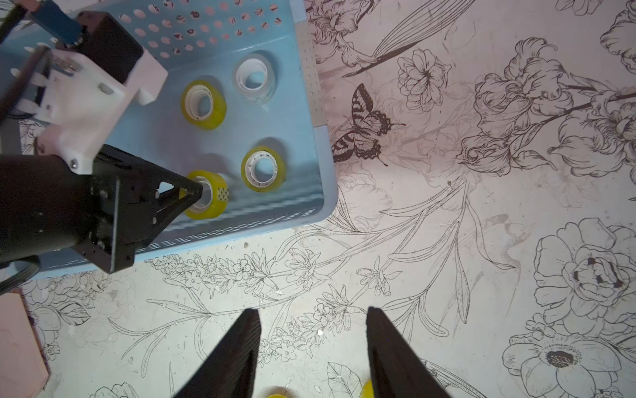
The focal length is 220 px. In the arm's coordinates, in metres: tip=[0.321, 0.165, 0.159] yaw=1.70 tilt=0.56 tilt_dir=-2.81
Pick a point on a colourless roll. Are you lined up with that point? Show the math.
Colourless roll: at (270, 86)
Going straight down, the gripper lands at: (331, 257)
Gap right in the image ≈ -0.067 m
Gap up in the image ≈ 0.176 m
Image right, in the arm's axes = (cos(yaw), sin(yaw)) = (cos(1.70), sin(1.70)) = (-0.129, 0.992)
Image up, in the arm's axes = (-sin(yaw), cos(yaw)) = (-0.992, -0.129)
Move = gap right × image right + gap up × image up = -0.067 × (-0.129, 0.992) + 0.176 × (-0.992, -0.129) = (-0.166, -0.089) m
Target = tip + move = (0.321, 0.165) + (-0.166, -0.089) = (0.155, 0.076) m
Distance to move = √((-0.166)² + (-0.089)²) = 0.188 m
Lined up (within 0.02 m)? 0.188 ≥ 0.02, so no
